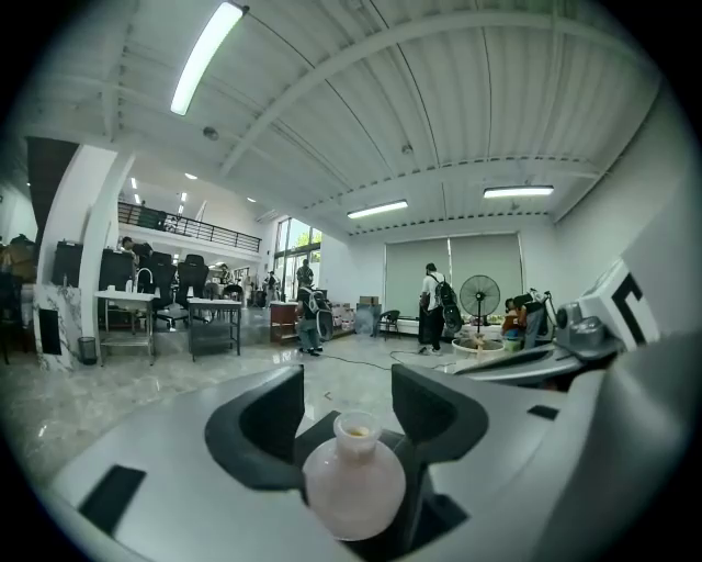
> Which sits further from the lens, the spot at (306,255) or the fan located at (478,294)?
spot at (306,255)
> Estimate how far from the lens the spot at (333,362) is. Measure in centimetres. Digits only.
239.0
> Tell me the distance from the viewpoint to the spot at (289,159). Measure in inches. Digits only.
83.9
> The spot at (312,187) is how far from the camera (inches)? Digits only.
113.4
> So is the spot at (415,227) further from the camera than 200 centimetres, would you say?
yes
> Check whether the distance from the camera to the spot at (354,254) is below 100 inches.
no
